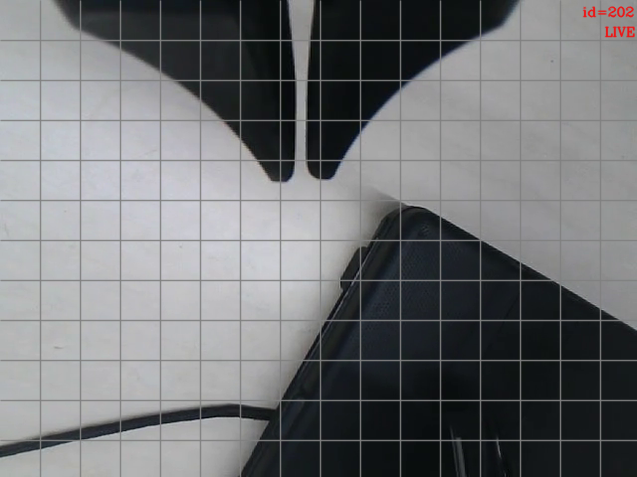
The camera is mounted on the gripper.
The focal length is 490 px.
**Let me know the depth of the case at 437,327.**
approx. 26.3 centimeters

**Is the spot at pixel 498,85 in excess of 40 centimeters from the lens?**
no

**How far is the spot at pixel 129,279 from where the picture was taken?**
approx. 29.9 centimeters

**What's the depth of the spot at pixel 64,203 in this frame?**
approx. 29.2 centimeters

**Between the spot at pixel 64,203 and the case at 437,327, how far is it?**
approx. 22.6 centimeters

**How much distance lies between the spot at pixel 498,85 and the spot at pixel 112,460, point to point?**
approx. 33.8 centimeters

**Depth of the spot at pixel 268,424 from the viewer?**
approx. 29.1 centimeters

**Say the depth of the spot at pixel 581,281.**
approx. 32.9 centimeters

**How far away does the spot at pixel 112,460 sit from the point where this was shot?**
approx. 30.7 centimeters

